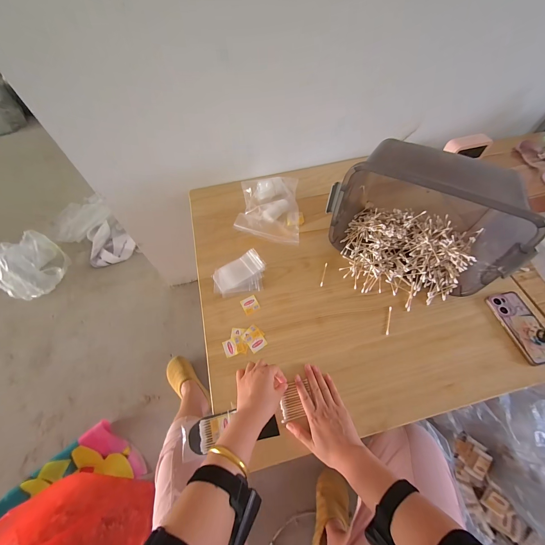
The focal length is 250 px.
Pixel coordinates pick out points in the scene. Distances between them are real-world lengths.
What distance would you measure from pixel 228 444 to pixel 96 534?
0.671 meters

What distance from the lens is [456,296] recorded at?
60.6 cm

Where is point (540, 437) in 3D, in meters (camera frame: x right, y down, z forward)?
(0.743, 0.458, 0.703)

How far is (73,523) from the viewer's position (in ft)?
2.137

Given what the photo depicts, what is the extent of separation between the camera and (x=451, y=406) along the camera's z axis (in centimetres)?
48.8

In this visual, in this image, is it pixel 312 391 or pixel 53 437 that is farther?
pixel 53 437

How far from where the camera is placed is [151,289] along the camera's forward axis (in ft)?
4.033

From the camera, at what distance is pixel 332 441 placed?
44.3cm

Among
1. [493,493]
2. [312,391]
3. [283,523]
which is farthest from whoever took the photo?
[283,523]

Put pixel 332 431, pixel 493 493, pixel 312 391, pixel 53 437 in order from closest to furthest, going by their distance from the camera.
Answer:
pixel 332 431, pixel 312 391, pixel 493 493, pixel 53 437

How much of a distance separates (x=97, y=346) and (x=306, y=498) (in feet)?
3.292

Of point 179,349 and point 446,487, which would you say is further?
point 179,349

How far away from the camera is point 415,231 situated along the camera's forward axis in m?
0.672

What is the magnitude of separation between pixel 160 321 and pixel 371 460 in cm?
101.7

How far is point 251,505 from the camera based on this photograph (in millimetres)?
357

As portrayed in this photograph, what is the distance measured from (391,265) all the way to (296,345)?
0.317m

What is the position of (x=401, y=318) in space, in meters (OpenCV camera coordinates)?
(0.302, 0.108, 0.593)

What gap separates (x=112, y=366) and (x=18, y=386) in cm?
33.0

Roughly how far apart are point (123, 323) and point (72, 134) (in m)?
0.784

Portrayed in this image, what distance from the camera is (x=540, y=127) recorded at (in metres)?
1.040

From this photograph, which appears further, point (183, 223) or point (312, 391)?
point (183, 223)

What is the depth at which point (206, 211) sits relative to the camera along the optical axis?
2.541 ft

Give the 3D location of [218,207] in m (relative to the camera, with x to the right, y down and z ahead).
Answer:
(-0.168, -0.203, 0.783)
